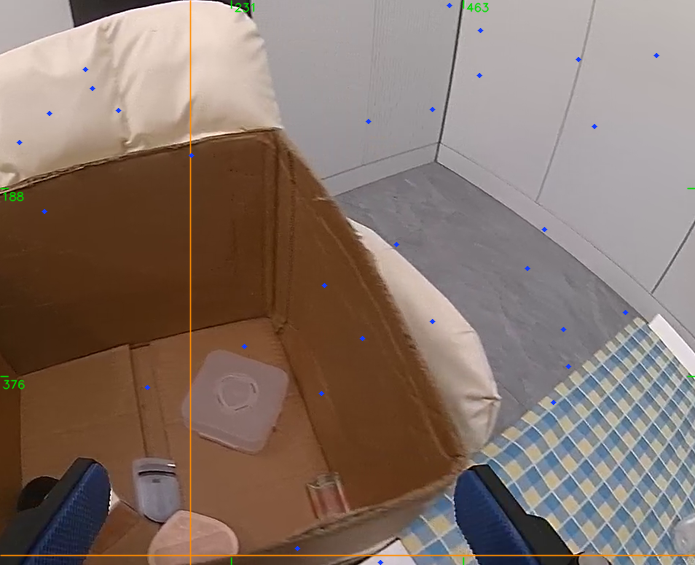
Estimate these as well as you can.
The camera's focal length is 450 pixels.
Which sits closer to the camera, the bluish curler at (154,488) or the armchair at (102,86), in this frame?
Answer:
The bluish curler.
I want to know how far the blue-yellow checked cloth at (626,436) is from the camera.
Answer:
Approximately 37.0 centimeters.
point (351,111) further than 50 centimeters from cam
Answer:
Yes.
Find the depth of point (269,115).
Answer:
Approximately 48.6 centimeters.
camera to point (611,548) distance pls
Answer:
Approximately 28.7 centimeters.
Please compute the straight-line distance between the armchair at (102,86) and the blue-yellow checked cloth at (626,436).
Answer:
Approximately 66.5 centimeters.
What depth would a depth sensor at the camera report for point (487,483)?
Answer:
Approximately 9.8 centimeters.
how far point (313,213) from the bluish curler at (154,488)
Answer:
Approximately 25.0 centimeters.
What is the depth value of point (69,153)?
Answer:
Approximately 41.5 centimeters.
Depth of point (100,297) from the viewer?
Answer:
Approximately 35.9 centimeters.
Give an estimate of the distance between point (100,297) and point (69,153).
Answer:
Approximately 19.0 centimeters.
